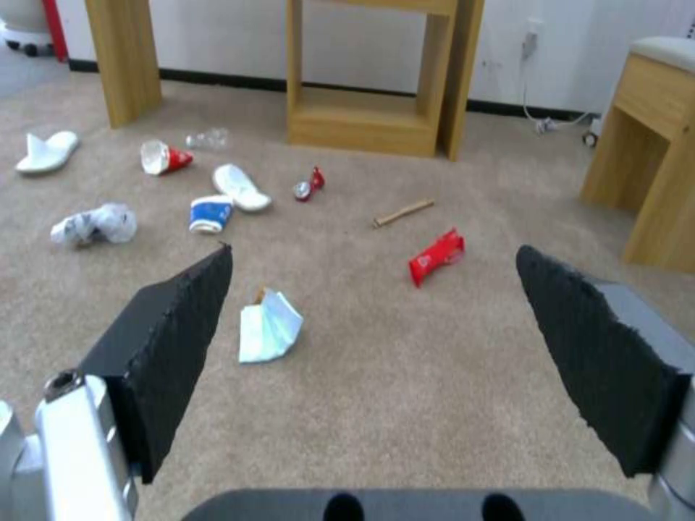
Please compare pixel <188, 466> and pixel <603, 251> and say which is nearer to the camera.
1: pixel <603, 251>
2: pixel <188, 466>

2

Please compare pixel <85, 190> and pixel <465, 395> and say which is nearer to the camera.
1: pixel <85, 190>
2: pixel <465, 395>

2

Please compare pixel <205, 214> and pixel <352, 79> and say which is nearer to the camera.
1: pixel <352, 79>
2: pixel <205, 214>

2

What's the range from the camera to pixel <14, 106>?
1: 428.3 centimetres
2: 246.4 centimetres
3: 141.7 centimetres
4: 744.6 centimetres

3

